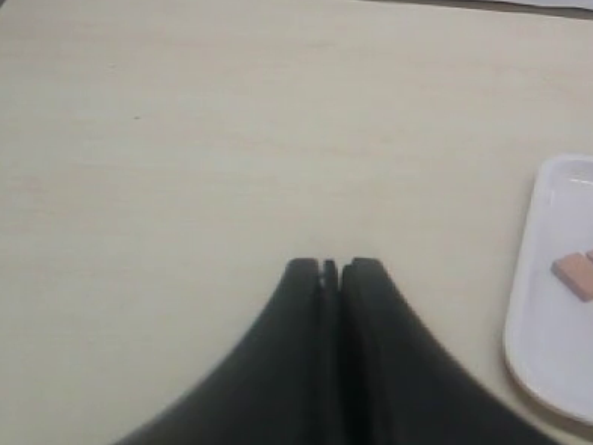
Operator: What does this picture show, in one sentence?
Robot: It shows a dark gripper over a light-coloured table, with part of a white tray of pinkish blocks on the right.
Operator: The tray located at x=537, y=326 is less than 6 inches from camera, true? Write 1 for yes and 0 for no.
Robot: 0
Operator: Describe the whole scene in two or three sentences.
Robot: A pale, wood-like tabletop fills most of the view and is largely empty. At the right edge, a white tray with rounded corners is partly in view, holding small pinkish-brown blocks. The dark, blurry fingers of a gripper reach in from the bottom.
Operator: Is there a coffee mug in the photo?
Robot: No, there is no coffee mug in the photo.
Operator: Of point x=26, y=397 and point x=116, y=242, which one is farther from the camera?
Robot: Point x=116, y=242.
